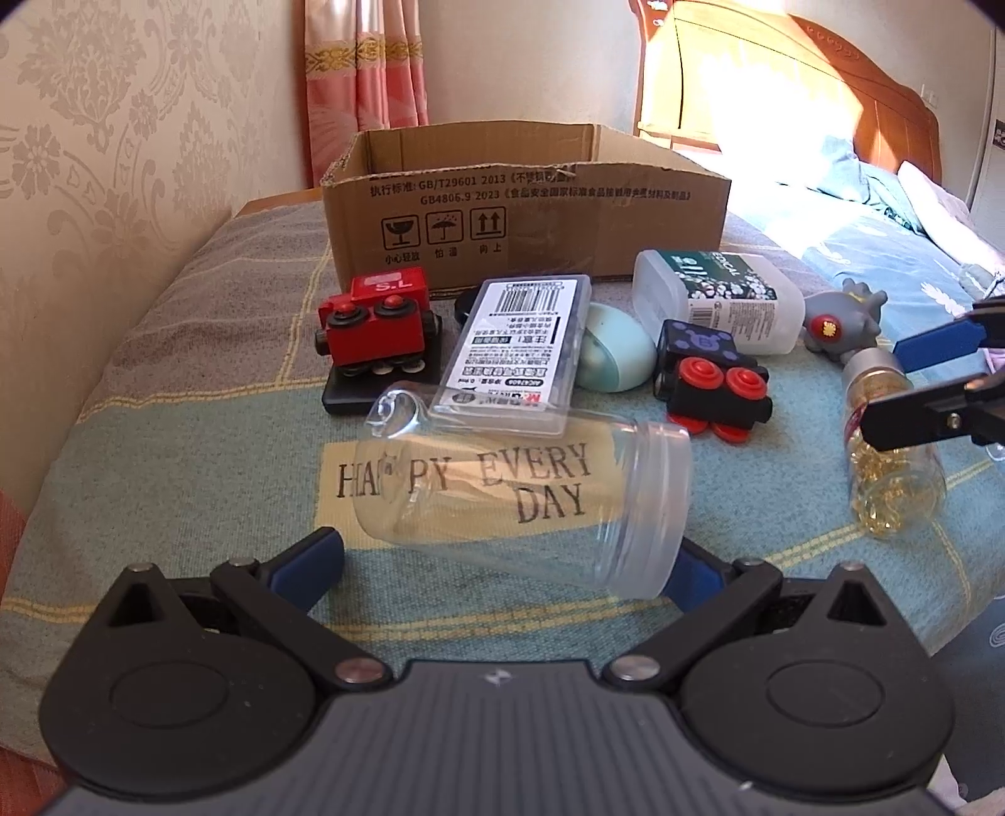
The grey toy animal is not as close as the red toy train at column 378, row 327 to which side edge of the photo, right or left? left
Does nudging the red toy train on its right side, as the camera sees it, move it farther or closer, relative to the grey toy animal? farther
